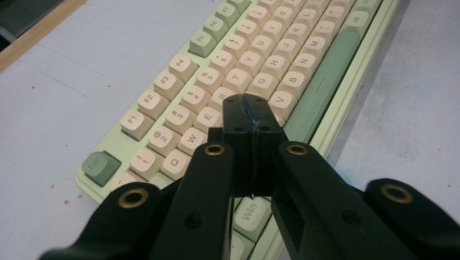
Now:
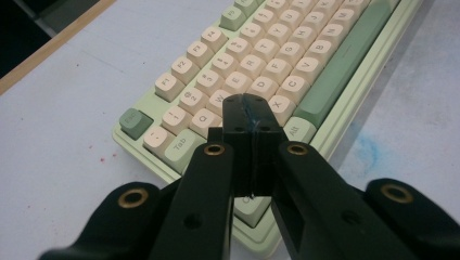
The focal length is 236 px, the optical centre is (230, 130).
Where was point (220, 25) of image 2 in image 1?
[190, 50]
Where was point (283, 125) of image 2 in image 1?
hidden
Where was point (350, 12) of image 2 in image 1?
[322, 41]
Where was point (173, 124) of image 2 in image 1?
[142, 169]
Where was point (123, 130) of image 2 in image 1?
[87, 175]
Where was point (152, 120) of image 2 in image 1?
[119, 163]
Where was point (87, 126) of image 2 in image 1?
[47, 161]
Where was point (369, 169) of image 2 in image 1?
hidden
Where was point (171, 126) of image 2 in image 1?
[141, 171]
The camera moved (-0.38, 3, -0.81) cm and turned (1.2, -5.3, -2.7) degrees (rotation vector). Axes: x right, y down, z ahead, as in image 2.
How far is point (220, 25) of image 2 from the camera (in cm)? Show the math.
Same point in image 1: (190, 50)
Lens distortion: small
Without the rotation = (190, 50) rotated by (-1.2, 5.3, 2.7) degrees = (216, 55)
Parallax in y = 55 - 25 = 30 px
Pixels from centre = 55 - 130 = -75 px
Depth = (focal length * move down - pixels from centre * move ahead) / parallax = (236 * 3 - (-75) * (-0.81)) / 30 = (708 - 60.75) / 30 = 647.25 / 30 = 21.6 cm
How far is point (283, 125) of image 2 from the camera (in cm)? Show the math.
Same point in image 1: hidden, so can't triangulate
Depth by eye: about 14.9 cm
